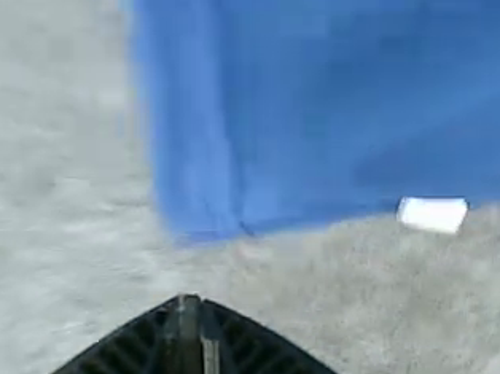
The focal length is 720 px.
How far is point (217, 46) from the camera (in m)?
0.16
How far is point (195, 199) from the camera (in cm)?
17.6
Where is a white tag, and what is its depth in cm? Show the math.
Pixel: (430, 215)
Edge pixels: (395, 215), (465, 215)
Span in pixels = 465 - 395 = 70 px
Real span: about 1.8 cm
Depth = focal length * real span / span in pixels = 720 * 1.8 / 70 = 18.5 cm
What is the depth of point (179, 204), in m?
0.18
